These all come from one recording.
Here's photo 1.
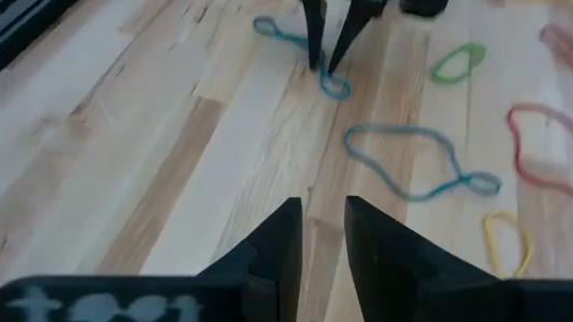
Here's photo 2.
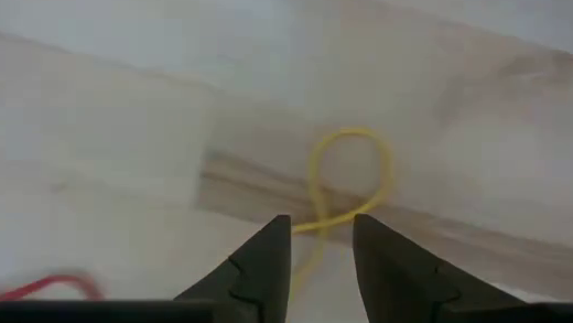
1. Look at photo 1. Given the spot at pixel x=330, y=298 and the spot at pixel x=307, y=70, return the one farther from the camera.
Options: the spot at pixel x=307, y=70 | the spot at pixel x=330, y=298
the spot at pixel x=307, y=70
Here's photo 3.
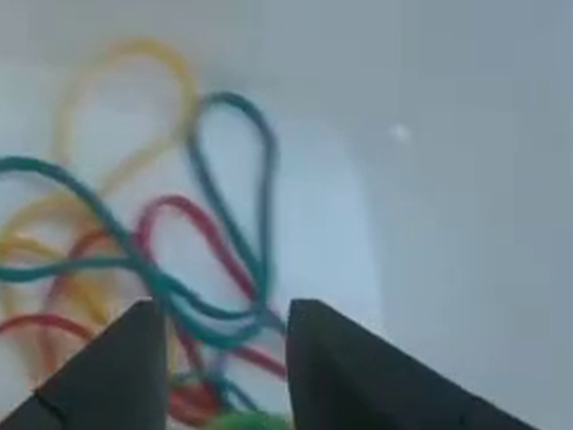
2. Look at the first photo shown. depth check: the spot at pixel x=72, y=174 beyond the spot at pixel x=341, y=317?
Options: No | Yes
Yes
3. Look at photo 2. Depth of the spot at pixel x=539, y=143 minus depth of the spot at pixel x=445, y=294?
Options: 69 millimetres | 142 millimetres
69 millimetres
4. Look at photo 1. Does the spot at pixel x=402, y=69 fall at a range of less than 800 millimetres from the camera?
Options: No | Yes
Yes
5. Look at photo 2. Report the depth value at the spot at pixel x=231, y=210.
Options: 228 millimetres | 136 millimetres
136 millimetres
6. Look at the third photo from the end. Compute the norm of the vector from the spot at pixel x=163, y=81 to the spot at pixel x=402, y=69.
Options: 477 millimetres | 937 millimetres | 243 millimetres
243 millimetres
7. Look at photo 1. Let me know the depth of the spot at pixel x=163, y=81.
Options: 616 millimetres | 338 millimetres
338 millimetres
